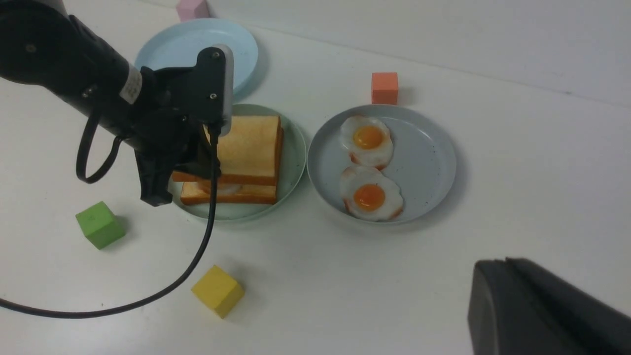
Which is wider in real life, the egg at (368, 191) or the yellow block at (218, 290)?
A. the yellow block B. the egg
B.
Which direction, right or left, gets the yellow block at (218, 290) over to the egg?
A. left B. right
B.
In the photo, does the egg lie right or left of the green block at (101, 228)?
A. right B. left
A.
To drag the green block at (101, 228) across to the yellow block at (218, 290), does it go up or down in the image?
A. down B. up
A.
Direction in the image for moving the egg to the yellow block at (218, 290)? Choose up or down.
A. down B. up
A.
